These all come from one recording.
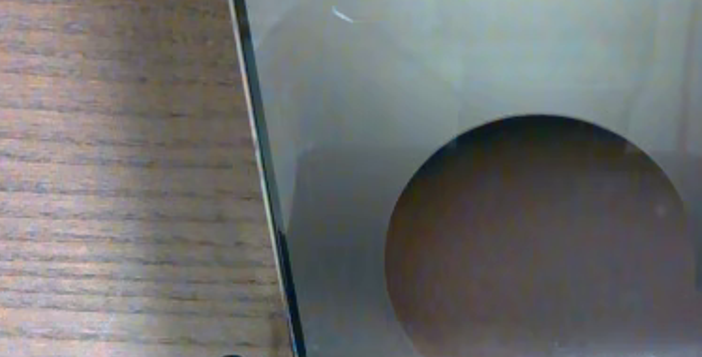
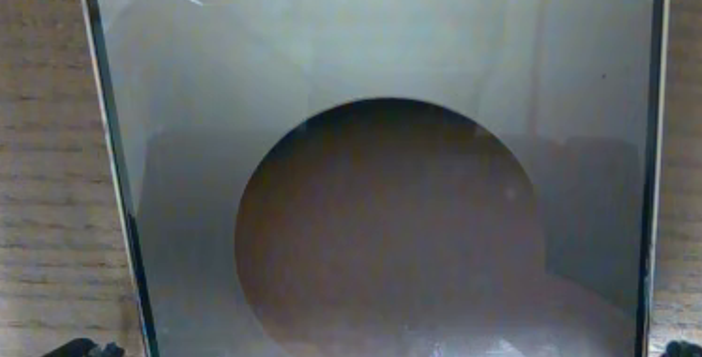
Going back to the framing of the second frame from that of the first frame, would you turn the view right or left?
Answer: right
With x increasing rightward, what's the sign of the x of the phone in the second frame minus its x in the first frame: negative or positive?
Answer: negative
